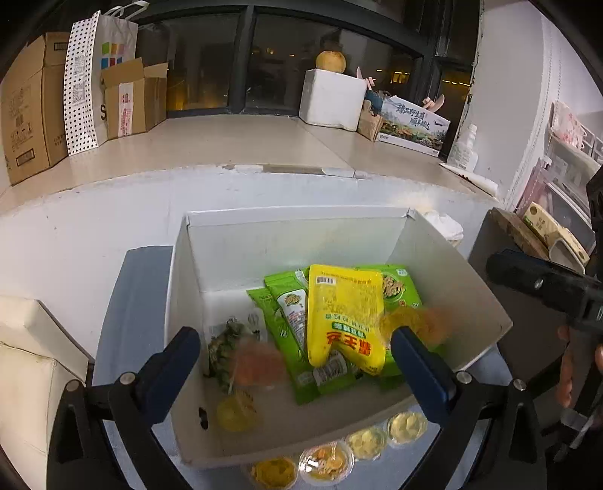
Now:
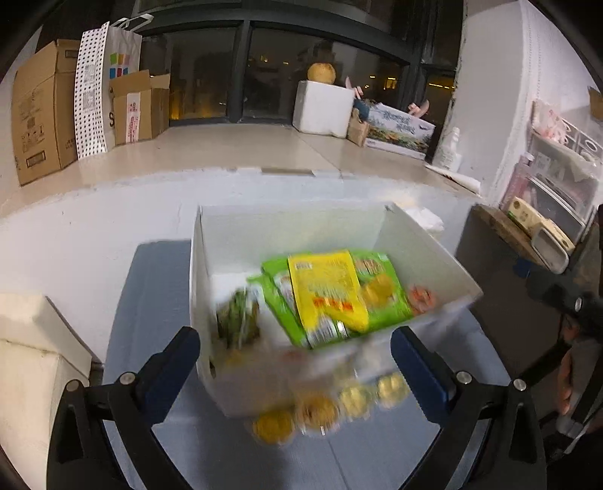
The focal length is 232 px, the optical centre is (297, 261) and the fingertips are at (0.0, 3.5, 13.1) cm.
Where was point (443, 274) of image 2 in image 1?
[470, 297]
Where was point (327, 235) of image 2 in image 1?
[337, 246]
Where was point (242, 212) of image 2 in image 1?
[238, 220]
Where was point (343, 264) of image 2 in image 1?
[358, 282]
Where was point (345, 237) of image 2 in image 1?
[358, 248]
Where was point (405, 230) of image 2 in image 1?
[427, 242]
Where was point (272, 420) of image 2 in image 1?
[273, 466]
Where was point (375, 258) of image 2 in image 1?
[393, 274]
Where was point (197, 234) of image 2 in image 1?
[182, 249]
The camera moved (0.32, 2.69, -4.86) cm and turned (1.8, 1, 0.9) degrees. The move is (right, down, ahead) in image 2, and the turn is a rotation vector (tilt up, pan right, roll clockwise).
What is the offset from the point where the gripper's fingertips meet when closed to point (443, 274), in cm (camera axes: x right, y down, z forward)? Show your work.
Same point in image 1: (470, 297)
Lens distortion: too large to triangulate
Depth by eye ≈ 25.6 cm
Right of the camera ≈ 18.7 cm
Down from the camera ≈ 1.7 cm
Offset = (right, down, depth) - fingertips = (18.7, 1.7, 25.6) - (0.0, 3.5, 13.1) = (18.7, -1.8, 12.5) cm
Is that point where the fingertips would close? no
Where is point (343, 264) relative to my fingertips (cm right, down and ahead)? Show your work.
Same point in image 1: (358, 282)
Lens distortion: small
With the camera's turn undone = (358, 282) rotated by (-1.8, -1, -0.9) degrees = (354, 288)
Parallax in y = 288 - 264 = 24 px
Pixels from centre = 288 - 261 = 27 px
Depth = (focal length × move down - pixels from centre × move ahead) / parallax = (232 × 2.69 - 27 × (-4.86)) / 24 = (624.08 - (-131.22)) / 24 = 755.3 / 24 = 31.5 cm
Right of the camera = (x - centre x) × depth / focal length = (343 - 297) × 31.5 / 232 = 6.2 cm
Down from the camera = (y - centre y) × depth / focal length = (264 - 261) × 31.5 / 232 = 0.4 cm
Offset = (right, down, depth) - fingertips = (6.2, 0.4, 31.5) - (0.0, 3.5, 13.1) = (6.2, -3.1, 18.4) cm
Is that point where the fingertips would close? no
